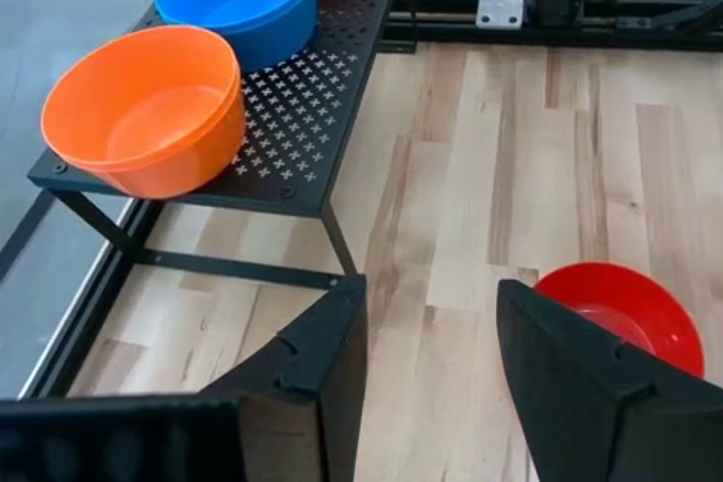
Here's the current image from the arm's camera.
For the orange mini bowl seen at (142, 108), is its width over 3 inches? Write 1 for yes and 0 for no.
1
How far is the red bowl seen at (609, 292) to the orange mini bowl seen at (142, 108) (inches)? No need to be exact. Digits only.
14
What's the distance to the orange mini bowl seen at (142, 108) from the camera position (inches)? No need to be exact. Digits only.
13
